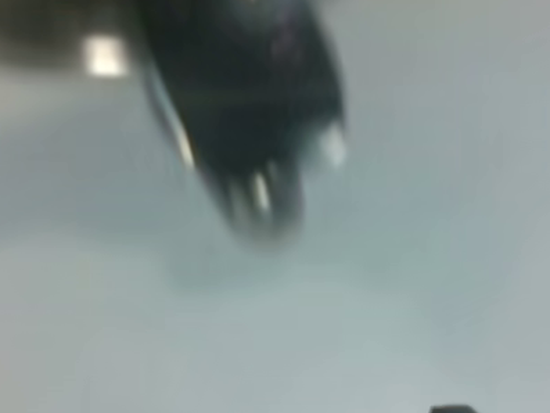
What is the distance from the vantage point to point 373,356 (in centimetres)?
20.6

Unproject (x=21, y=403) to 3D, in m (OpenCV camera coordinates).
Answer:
(-0.055, 0.043, 0.181)

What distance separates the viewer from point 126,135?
0.173 m

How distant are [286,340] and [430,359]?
40 mm

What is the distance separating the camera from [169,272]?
184 millimetres

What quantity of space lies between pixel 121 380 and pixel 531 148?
111 mm

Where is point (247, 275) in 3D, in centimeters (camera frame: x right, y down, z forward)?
(-0.6, 1.6, 19.0)

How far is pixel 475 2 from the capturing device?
190 millimetres

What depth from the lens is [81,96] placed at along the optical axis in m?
0.168

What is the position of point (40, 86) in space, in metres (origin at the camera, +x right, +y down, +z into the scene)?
(-0.045, -0.023, 0.165)

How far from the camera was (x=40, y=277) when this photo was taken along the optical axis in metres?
0.175

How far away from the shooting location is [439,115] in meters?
0.195

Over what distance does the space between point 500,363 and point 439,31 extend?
0.088 m

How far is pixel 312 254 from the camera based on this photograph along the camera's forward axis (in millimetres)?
194

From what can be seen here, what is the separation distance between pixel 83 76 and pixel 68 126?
0.034ft

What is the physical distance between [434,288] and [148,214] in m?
0.074

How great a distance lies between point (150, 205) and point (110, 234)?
0.034 ft

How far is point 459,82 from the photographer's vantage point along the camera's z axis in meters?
0.194
